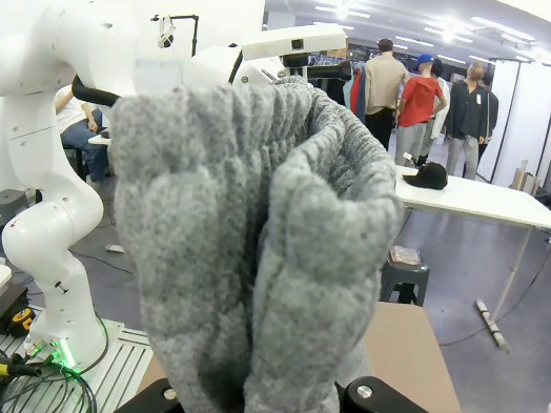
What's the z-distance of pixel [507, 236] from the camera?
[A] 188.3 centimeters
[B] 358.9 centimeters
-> [B] 358.9 centimeters
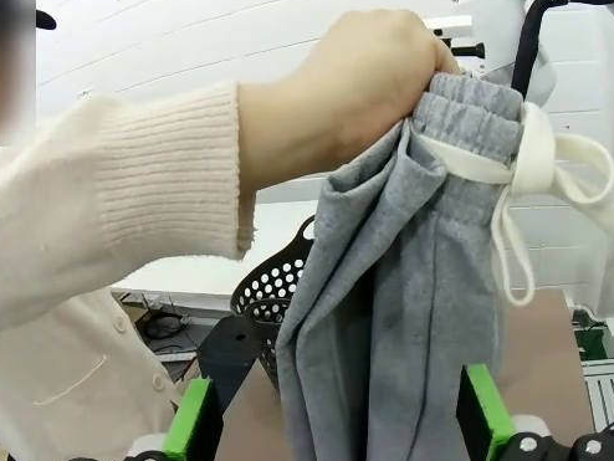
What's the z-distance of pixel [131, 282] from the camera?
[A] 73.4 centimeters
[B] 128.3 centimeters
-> [B] 128.3 centimeters
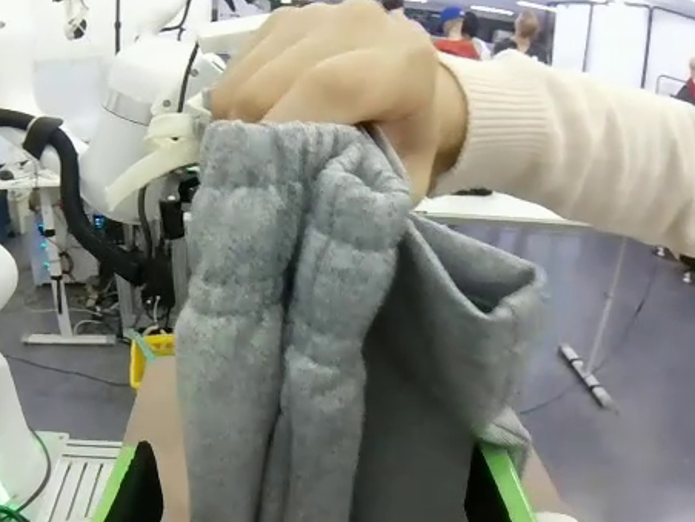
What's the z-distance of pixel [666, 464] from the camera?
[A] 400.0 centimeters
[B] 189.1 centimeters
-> [B] 189.1 centimeters
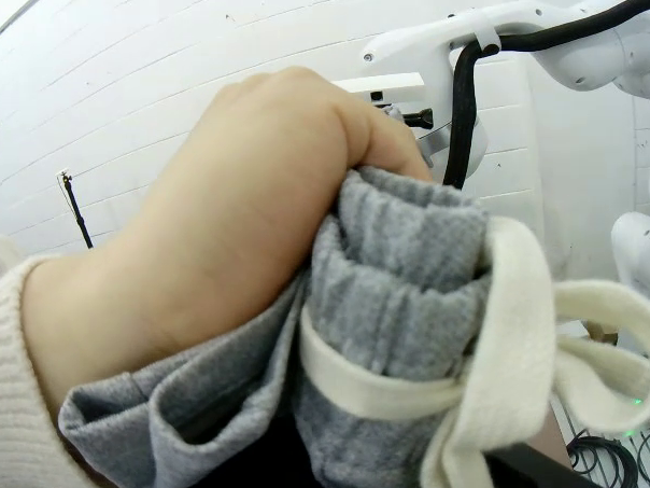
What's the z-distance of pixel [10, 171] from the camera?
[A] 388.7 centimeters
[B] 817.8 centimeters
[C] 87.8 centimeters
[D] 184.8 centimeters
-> [D] 184.8 centimeters
